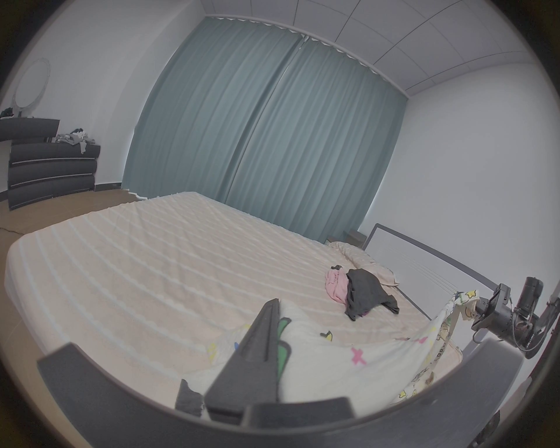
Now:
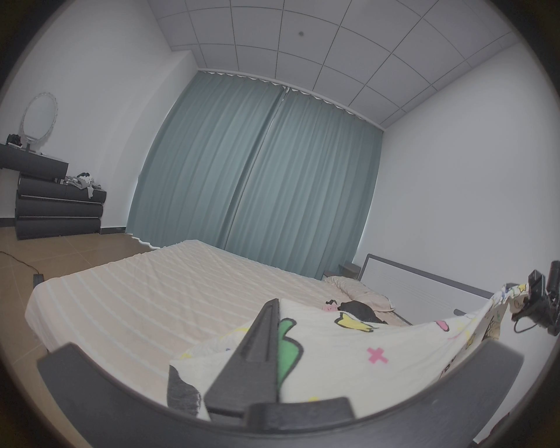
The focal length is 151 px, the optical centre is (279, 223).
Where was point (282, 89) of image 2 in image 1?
[300, 37]
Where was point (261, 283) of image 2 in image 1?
[263, 239]
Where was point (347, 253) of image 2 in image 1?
[354, 220]
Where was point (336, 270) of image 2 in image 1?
[340, 236]
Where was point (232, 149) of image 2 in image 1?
[238, 95]
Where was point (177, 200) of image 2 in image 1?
[175, 151]
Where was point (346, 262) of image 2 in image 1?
[352, 229]
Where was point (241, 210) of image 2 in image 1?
[245, 162]
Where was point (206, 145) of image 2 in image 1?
[209, 91]
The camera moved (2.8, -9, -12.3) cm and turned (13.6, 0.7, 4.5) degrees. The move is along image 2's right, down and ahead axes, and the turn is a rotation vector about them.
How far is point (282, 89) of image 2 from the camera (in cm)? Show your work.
Same point in image 1: (300, 37)
Lens distortion: too large to triangulate
Depth by eye ≈ 183.2 cm
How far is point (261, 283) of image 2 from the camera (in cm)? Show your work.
Same point in image 1: (263, 239)
Lens distortion: small
With the camera's turn undone = (263, 239) rotated by (-13.6, -0.7, -4.5) degrees = (263, 278)
Parallax in y = 278 − 283 = -5 px, too small to triangulate
Depth by eye ≈ 103.3 cm
